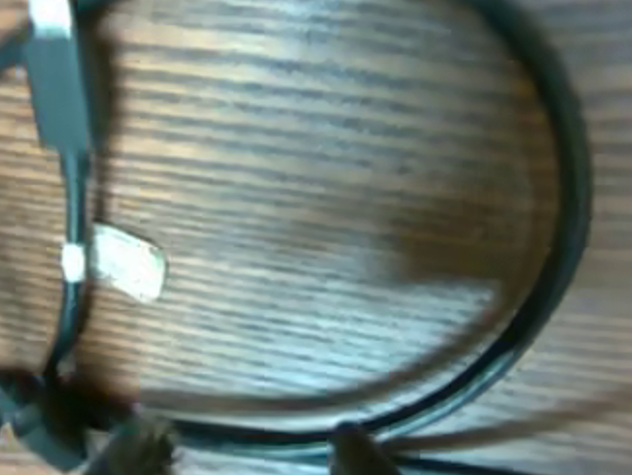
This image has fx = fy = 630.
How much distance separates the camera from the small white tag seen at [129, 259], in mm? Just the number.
133

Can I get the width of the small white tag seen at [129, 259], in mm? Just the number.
17

